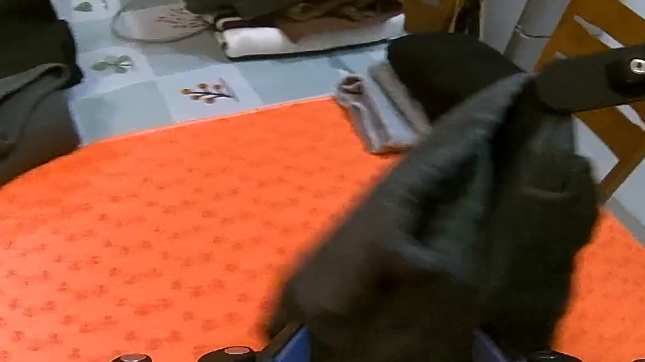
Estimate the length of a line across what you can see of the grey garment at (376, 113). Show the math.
Physical size ~ 4.8 cm
Endpoints: (356, 129), (391, 102)
Apparent size = sqrt((391 - 356)**2 + (129 - 102)**2) = 44 px
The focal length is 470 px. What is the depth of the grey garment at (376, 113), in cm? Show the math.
Distance from the camera = focal length * physical size / apparent size = 470 * 4.8 / 44 = 51.3 cm
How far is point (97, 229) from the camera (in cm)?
33.1
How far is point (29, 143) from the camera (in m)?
0.319
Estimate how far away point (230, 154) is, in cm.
42.9
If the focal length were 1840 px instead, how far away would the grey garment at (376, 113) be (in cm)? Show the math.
Distance from the camera = focal length * physical size / apparent size = 1840 * 4.8 / 44 = 200.7 cm
